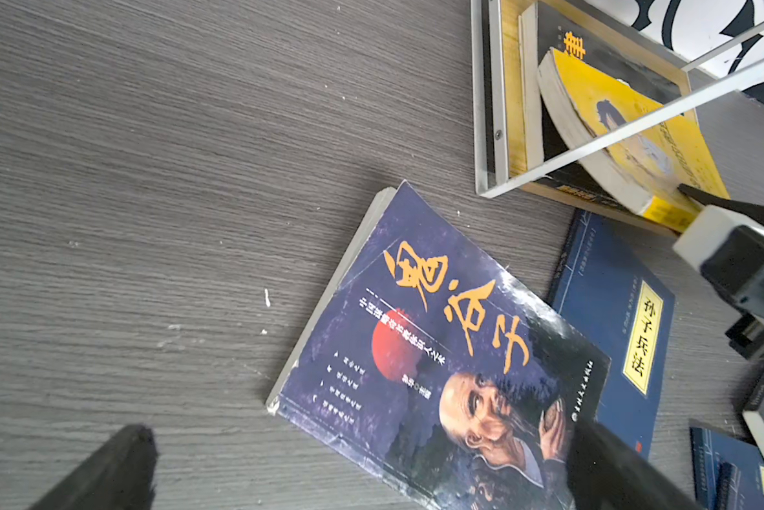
What is the depth gap between the gripper fingertips and the yellow label seen at (642, 343), along the approach direction only in centimetres? 22.8 centimetres
The yellow label seen at (642, 343) sideways from the fingers: how far in centimetres? 25.3 centimetres right
I need to know whether the book seen at (440, 375) is less than 29 centimetres from the hand's fingertips. (Y/N) Y
